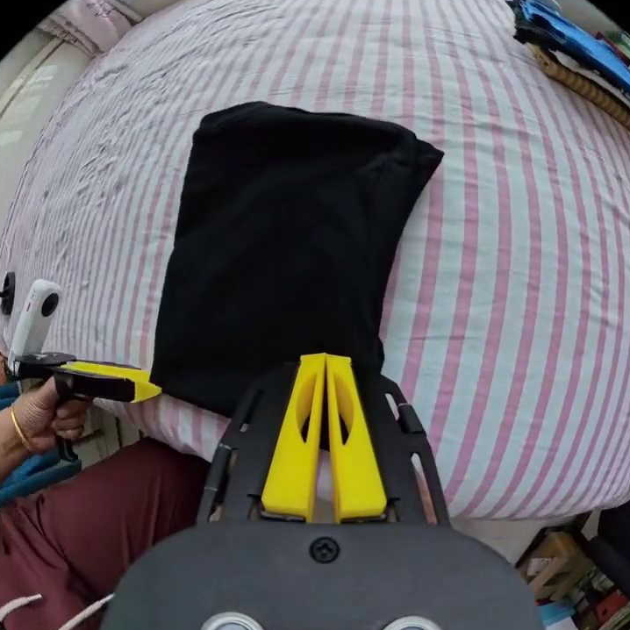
### What's the z-distance of the surface at column 291, row 288 from the camera, in cm? Number only.
23.8

### Distance of the surface at column 242, row 349 from the lens, in cm? Number only.
25.0

### What's the camera's distance to the surface at column 228, row 345, in cm? Number only.
25.3

### Can you tell how far the surface at column 445, row 424 is from the camera, in cm? Number only.
20.8

### Work out how far the surface at column 242, row 349 is from the surface at column 291, row 288. Measure in cm. Number only.
8.2

### distance from camera to the surface at column 194, row 256, in cm? Number only.
27.6

### What's the z-distance of the surface at column 415, row 224 from the camera, in cm? Number only.
23.9

### Is the surface at column 160, row 456 in excess of 18 centimetres from the lens?
Yes

